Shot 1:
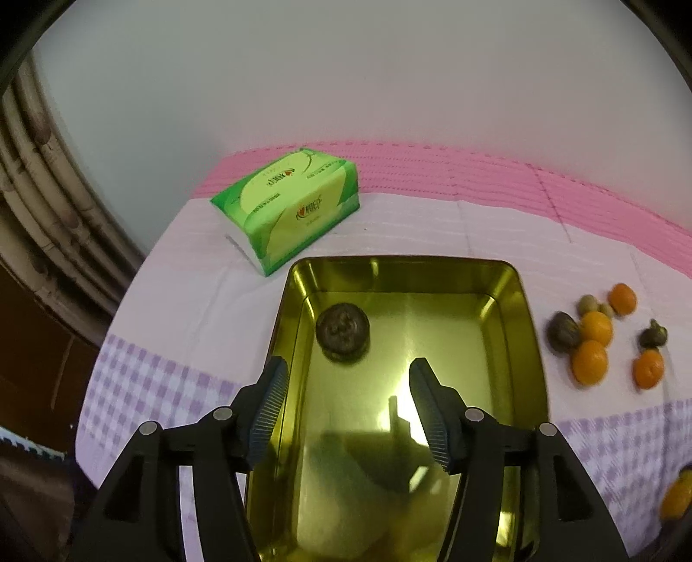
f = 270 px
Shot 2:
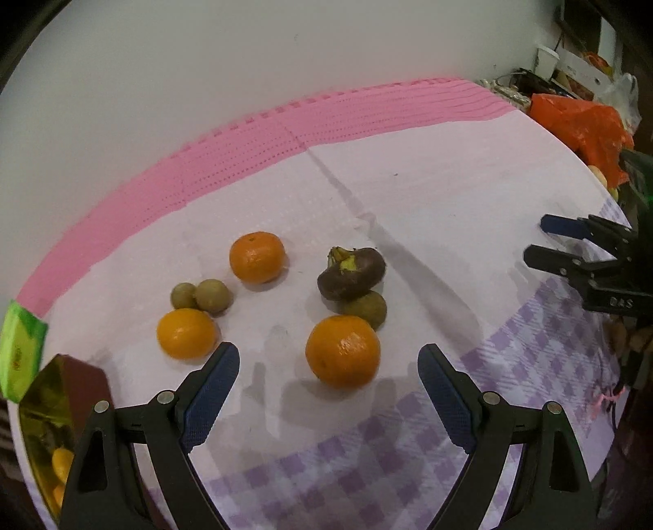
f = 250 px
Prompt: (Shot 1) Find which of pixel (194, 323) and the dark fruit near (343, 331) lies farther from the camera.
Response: pixel (194, 323)

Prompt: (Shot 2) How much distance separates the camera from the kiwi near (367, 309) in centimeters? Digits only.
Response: 14.1

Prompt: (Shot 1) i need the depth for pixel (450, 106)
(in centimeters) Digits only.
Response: 31.6

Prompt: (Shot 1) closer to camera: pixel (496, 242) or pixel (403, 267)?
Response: pixel (403, 267)

